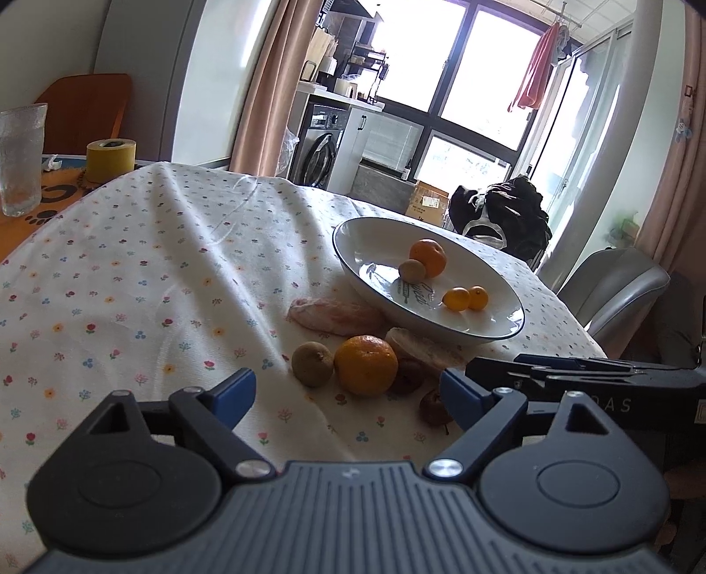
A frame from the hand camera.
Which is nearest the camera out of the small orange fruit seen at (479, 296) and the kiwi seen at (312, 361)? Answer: The kiwi
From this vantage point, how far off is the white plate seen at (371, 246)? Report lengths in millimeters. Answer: 354 millimeters
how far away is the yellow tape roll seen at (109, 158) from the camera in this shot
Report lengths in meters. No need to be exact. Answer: 0.33 meters
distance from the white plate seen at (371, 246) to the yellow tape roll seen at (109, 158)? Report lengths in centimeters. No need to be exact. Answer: 38 centimeters
